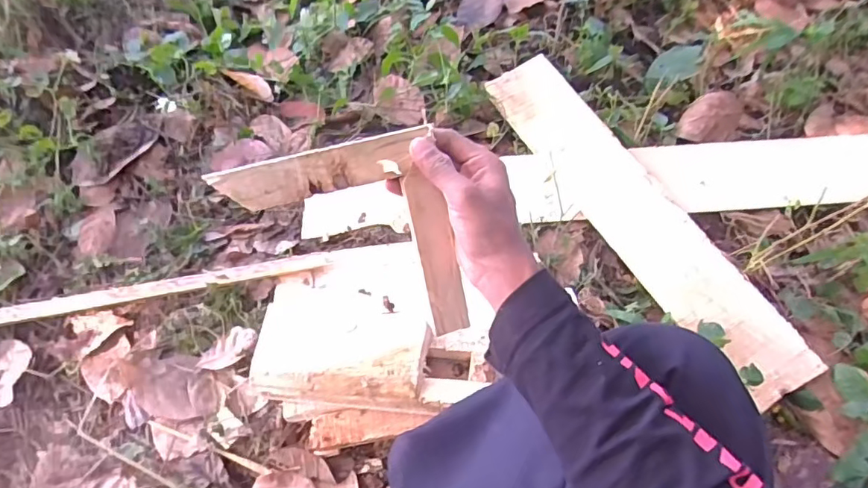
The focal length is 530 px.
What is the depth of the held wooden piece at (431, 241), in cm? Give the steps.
Edge pixels: (416, 168), (454, 331)
True size ≈ 13.7 cm
Apparent size = √((454 - 416)² + (331 - 168)²) = 167 px
Distance from the camera = focal length · true size / apparent size = 530 · 13.7 / 167 = 43.5 cm
